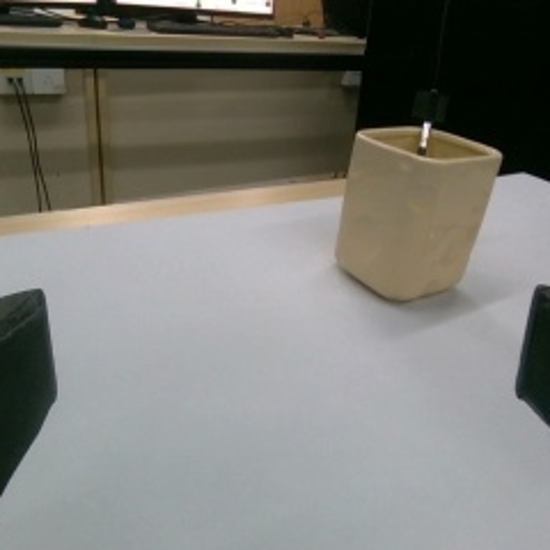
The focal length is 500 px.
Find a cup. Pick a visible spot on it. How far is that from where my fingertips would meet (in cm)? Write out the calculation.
Where the fingertips would meet: pixel (281, 304), depth ~ 11.2 cm
Cup: pixel (415, 195), depth ~ 31.6 cm
Forward = object depth - fingertip depth = 31.6 - 11.2 = 20.4 cm
Right of the fingertips ~ 10.5 cm
Down from the fingertips ~ -5.7 cm
Straight-line distance = sqrt(forward**2 + right**2 + down**2) = sqrt(20.4**2 + 10.5**2 + (-5.7)**2) = 23.6 cm
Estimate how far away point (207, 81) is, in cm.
156.6
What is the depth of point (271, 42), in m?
1.589
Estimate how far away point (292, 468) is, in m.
0.227
